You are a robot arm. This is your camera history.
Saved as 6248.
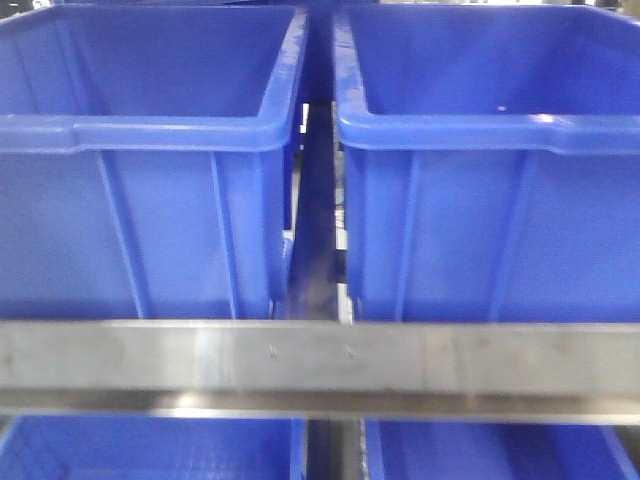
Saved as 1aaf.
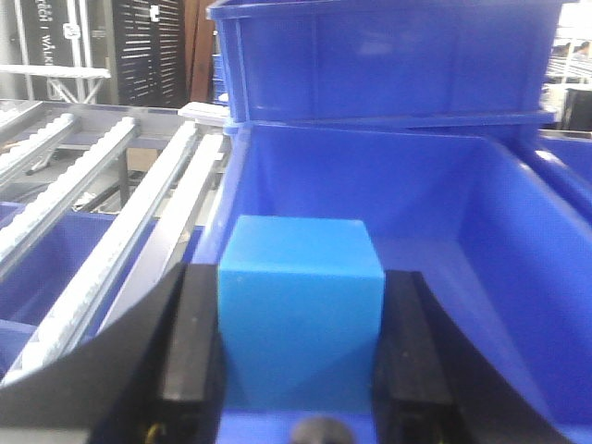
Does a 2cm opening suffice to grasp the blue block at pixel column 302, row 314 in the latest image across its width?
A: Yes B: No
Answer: B
